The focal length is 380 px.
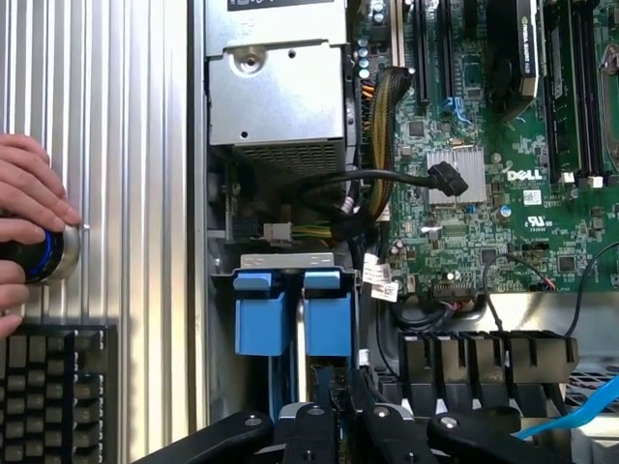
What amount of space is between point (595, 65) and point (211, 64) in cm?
30.0

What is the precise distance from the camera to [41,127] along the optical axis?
37.7cm

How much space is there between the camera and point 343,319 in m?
0.176

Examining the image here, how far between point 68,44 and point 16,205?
7.24 inches

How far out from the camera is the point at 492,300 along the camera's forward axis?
1.032 ft

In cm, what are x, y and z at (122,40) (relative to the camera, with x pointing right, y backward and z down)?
(-18.6, -37.5, -19.6)

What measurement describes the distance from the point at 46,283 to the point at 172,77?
0.231 m

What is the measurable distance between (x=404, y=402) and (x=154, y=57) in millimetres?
374

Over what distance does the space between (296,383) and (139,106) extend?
313mm

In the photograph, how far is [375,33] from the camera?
31.8 cm

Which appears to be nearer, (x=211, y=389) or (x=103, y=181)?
(x=211, y=389)

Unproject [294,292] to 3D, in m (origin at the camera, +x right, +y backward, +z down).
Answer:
(-0.007, -0.189, 0.028)

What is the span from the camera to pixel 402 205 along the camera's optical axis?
31.1 cm

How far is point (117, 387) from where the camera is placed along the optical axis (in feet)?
1.132

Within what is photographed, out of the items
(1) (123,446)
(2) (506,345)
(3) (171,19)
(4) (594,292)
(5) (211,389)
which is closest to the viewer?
(5) (211,389)

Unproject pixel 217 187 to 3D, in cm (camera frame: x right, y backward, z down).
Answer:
(-4.6, -19.0, -2.5)

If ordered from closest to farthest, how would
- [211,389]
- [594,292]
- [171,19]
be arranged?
[211,389] < [594,292] < [171,19]

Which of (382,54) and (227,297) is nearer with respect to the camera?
(227,297)

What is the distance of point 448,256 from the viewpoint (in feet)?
1.002

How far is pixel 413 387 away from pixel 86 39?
434 millimetres

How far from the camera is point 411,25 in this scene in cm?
31.6

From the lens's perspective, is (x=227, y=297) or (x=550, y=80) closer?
(x=227, y=297)

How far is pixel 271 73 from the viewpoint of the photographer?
0.579ft
